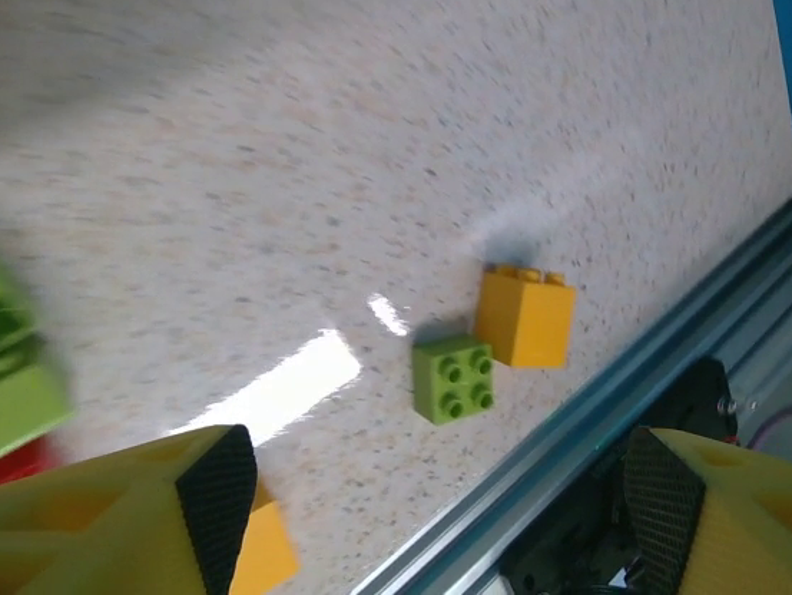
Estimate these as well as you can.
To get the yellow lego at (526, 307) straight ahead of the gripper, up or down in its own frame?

down

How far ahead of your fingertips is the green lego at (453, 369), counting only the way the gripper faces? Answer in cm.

12.3

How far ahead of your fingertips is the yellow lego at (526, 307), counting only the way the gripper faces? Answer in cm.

14.1

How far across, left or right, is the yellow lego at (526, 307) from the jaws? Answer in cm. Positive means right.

3.8

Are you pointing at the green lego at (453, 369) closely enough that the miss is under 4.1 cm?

no

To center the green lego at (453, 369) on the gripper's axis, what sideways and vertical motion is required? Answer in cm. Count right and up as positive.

(0.5, -8.2)

